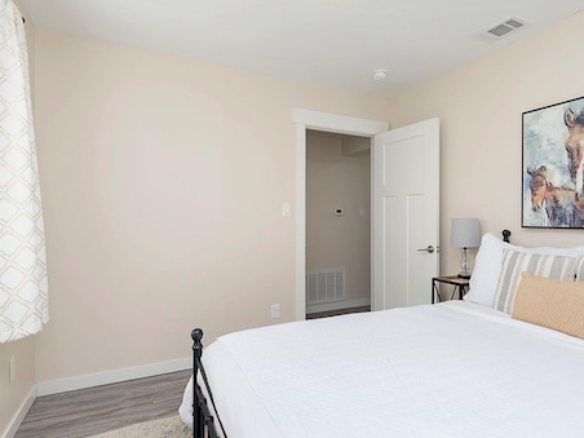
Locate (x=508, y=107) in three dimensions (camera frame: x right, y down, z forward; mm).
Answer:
(1581, -811, 2575)

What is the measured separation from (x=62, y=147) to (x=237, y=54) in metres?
1.41

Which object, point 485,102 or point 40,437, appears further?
point 485,102

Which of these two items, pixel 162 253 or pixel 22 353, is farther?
pixel 162 253

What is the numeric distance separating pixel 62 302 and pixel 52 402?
626 millimetres

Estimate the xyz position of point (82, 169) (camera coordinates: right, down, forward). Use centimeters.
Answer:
(-147, -35, 279)

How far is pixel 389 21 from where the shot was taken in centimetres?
232

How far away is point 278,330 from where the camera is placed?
1862 mm

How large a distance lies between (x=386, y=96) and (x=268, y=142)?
1400mm

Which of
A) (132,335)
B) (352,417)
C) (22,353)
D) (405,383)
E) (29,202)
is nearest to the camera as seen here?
(352,417)

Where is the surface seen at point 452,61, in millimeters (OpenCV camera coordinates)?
(1305, -1277, 2883)

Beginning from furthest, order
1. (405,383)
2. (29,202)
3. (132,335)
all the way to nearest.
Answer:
(132,335)
(29,202)
(405,383)

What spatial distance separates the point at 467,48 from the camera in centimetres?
266

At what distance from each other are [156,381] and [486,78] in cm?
337

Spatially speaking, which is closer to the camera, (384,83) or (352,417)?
(352,417)

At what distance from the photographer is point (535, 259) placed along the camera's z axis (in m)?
1.99

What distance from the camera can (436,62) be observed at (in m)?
2.92

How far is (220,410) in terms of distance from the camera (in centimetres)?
136

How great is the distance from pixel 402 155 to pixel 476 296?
1546 millimetres

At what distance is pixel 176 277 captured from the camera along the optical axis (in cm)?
305

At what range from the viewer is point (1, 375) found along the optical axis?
6.81ft

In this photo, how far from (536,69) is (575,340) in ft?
5.92

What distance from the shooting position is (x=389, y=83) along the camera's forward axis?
3400 mm
